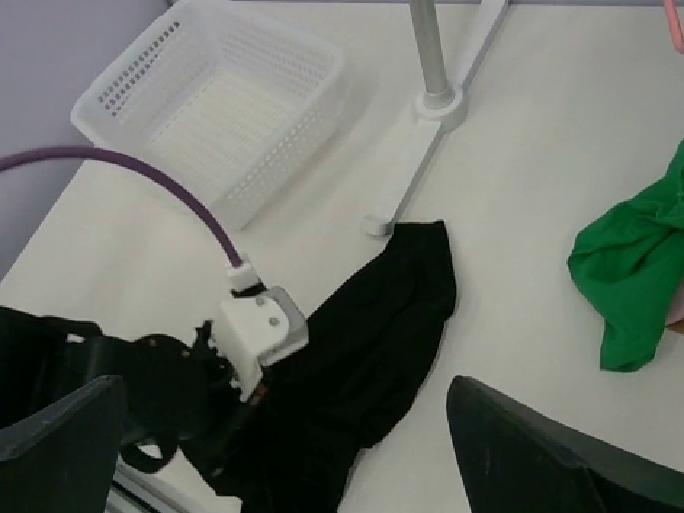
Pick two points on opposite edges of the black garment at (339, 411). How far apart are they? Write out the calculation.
Real size ≈ 28.2 cm
Endpoints: (241, 511), (455, 295)
Size in pixels = √((455 − 241)² + (511 − 295)²) = 304 px
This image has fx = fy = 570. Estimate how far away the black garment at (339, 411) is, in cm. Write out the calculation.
Distance from the camera = focal length × real size / size in pixels = 570 × 28.2 / 304 = 52.9 cm
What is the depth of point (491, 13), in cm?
68.3
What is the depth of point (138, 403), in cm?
30.0
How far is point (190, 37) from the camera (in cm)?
83.4
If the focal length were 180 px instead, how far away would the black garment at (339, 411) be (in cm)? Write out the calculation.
Distance from the camera = focal length × real size / size in pixels = 180 × 28.2 / 304 = 16.7 cm
